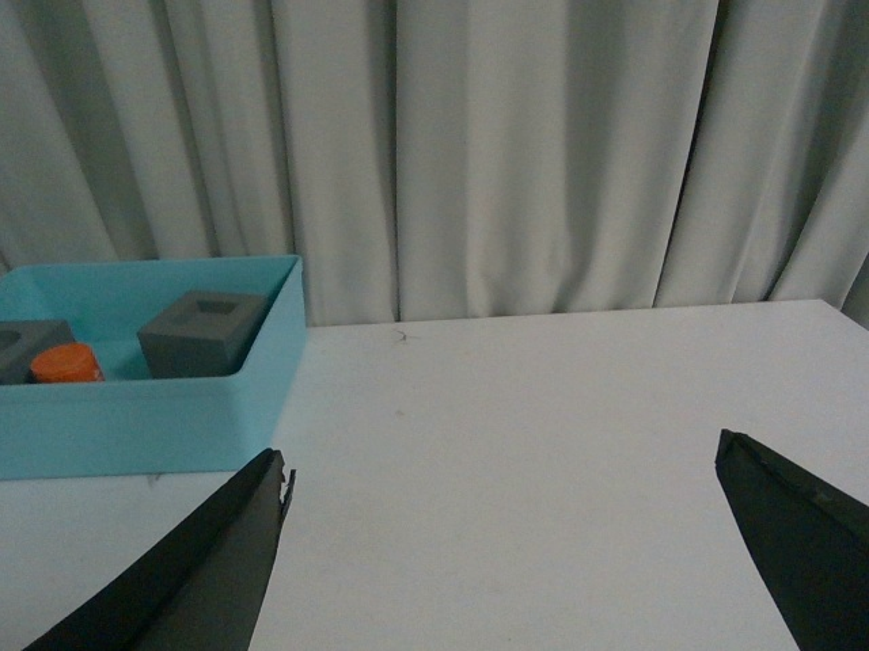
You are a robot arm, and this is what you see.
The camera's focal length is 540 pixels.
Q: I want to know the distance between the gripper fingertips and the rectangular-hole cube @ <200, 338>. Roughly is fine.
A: 45 cm.
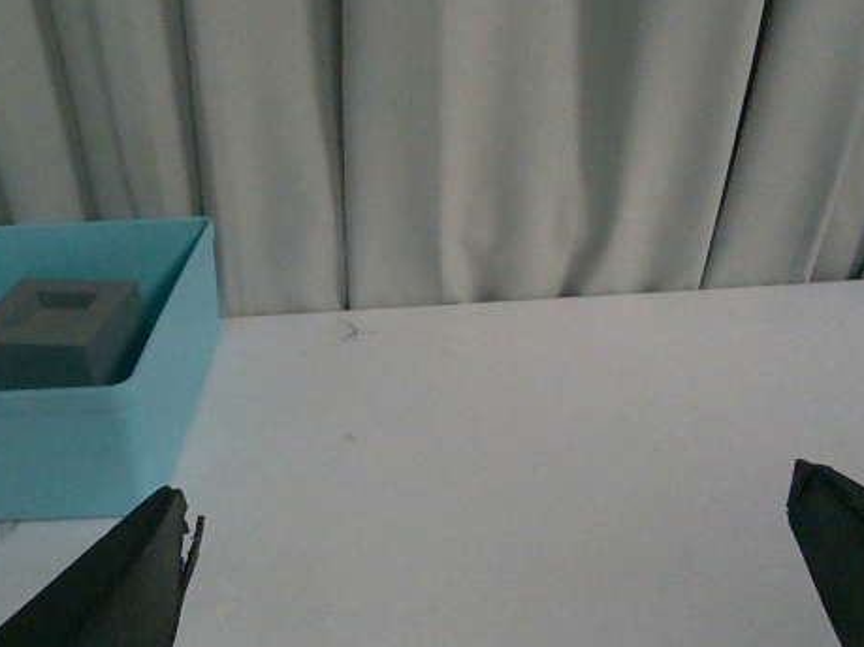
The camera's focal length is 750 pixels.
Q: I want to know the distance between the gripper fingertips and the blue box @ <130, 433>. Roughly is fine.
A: 36 cm.
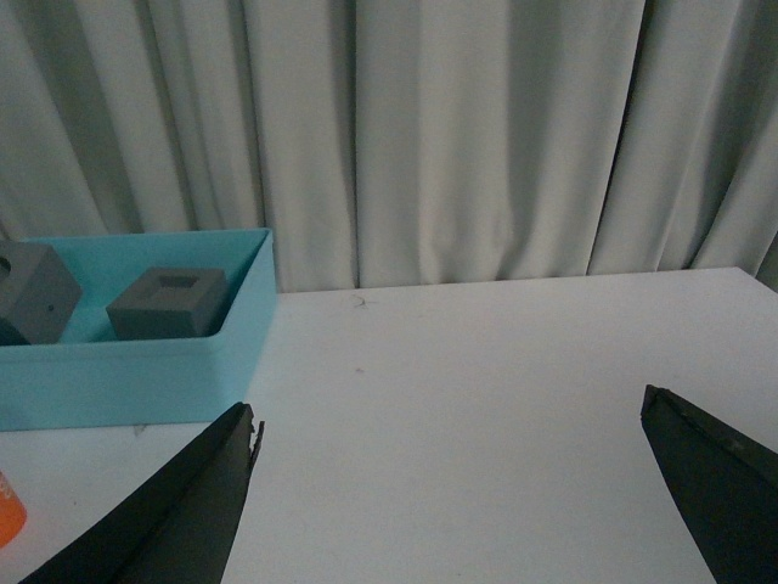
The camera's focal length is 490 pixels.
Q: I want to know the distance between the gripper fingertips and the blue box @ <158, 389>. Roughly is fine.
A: 40 cm.
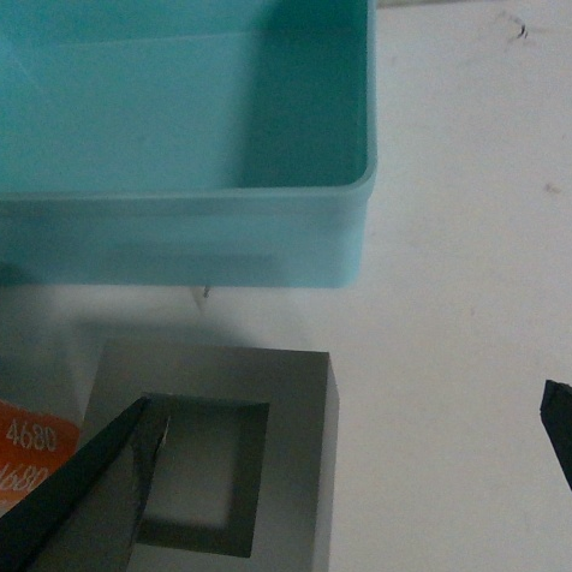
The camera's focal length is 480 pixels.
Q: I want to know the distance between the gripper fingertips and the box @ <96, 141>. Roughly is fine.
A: 32 cm.
